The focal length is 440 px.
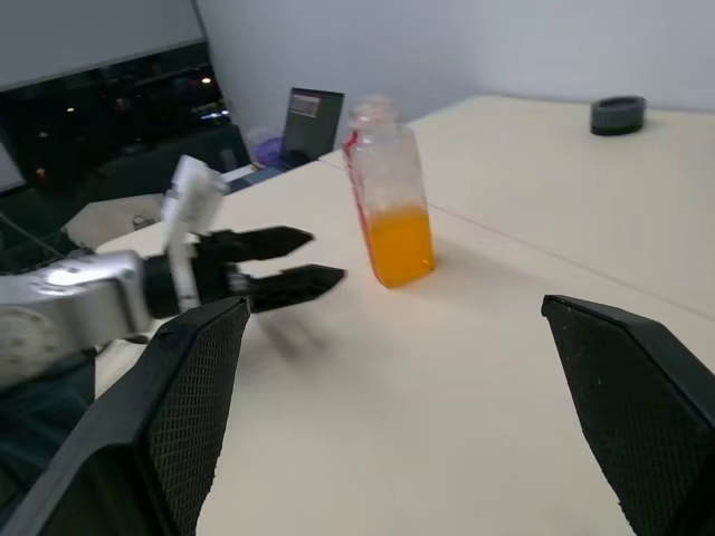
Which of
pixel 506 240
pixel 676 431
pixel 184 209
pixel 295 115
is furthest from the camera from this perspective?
pixel 295 115

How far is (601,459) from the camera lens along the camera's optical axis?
0.08 meters

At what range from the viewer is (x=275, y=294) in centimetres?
31.4

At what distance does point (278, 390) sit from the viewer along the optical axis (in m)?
0.31

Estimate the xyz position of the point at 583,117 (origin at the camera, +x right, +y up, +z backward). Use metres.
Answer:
(0.337, 0.217, -0.641)

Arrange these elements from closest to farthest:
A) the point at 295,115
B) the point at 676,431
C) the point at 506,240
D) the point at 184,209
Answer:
1. the point at 676,431
2. the point at 184,209
3. the point at 506,240
4. the point at 295,115

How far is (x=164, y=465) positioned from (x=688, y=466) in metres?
0.07

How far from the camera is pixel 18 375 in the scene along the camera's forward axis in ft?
0.93

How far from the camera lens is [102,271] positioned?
0.982 ft

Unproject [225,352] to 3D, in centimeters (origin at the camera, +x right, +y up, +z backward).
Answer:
(-2.5, -1.7, -8.5)

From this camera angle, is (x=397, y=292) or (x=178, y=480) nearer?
(x=178, y=480)

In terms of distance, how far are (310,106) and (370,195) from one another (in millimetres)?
739

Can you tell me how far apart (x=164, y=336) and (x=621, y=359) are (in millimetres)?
77

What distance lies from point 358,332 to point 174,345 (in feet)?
0.93

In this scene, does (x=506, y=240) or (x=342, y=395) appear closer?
(x=342, y=395)

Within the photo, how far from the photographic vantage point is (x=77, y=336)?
0.29 meters

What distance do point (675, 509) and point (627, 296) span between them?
0.979 feet

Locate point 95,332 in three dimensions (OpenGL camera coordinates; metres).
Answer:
(-0.174, -0.045, -0.298)

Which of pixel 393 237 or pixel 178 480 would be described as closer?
pixel 178 480

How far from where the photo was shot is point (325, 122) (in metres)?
0.99

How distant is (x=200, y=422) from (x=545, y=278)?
337 millimetres

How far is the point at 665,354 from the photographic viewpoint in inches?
2.66

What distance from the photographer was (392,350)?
324 millimetres
